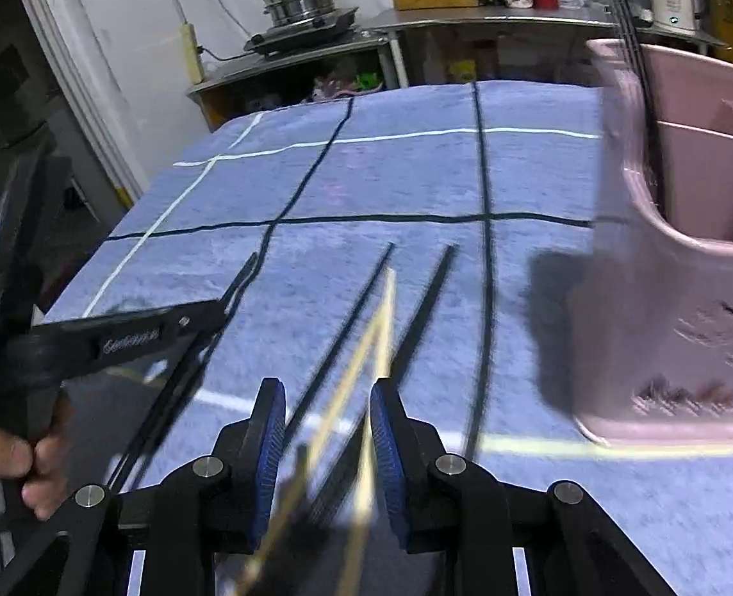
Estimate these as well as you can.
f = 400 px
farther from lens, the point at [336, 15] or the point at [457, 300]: point at [336, 15]
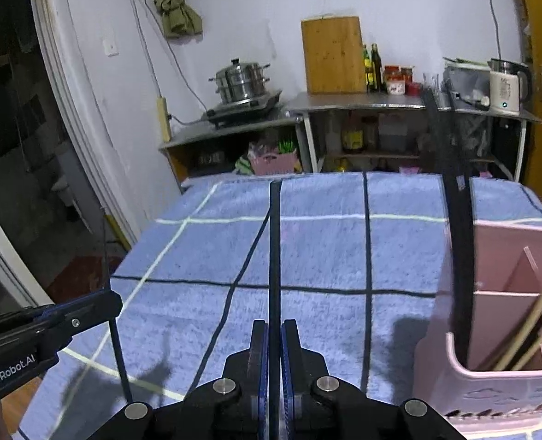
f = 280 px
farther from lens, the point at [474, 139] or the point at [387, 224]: point at [474, 139]
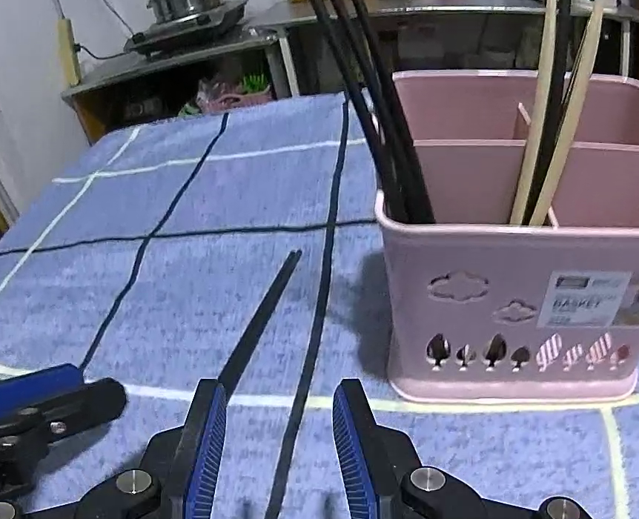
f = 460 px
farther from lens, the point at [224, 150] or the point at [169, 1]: point at [169, 1]
